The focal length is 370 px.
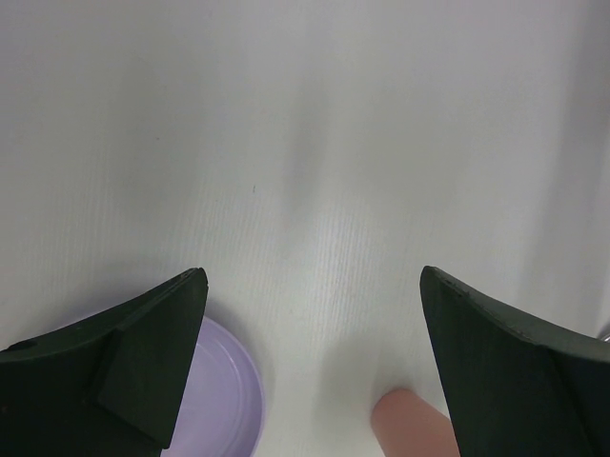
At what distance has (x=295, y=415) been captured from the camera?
361 millimetres

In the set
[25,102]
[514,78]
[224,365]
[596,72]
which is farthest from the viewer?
[596,72]

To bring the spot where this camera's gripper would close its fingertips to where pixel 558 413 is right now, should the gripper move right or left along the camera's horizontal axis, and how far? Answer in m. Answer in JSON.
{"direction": "right", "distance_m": 0.043}

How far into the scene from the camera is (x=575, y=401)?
0.200 feet

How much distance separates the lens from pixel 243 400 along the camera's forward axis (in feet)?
1.095

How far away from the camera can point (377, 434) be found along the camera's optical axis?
366mm

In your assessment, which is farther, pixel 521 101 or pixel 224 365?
pixel 521 101

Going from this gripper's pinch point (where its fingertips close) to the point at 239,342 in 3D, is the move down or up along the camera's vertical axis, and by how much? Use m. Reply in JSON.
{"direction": "down", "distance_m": 0.082}

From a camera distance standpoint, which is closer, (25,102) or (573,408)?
(573,408)

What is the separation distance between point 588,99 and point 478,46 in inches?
6.08

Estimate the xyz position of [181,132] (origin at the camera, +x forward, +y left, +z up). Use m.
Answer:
(0.299, 0.103, 0.078)

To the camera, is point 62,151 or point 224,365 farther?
point 224,365

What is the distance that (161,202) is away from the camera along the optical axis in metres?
0.301

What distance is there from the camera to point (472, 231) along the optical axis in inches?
15.25

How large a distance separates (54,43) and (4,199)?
4.73 inches

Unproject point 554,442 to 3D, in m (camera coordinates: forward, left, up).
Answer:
(0.070, -0.046, -0.040)

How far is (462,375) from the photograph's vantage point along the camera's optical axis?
10.7 cm

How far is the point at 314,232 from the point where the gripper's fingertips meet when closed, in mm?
192

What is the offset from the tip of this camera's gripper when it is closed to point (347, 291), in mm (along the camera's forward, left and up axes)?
(208, -35, -41)

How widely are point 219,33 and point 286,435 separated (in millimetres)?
368

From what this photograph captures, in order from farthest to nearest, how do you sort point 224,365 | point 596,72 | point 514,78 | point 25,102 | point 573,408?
1. point 596,72
2. point 514,78
3. point 224,365
4. point 25,102
5. point 573,408

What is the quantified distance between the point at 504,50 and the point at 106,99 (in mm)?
371

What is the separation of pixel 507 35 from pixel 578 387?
409 millimetres

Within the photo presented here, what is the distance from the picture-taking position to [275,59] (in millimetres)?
311

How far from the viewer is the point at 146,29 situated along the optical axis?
282mm

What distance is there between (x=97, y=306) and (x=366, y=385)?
0.857 ft

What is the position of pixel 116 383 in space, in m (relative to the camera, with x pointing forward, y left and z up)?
(0.083, 0.044, -0.035)
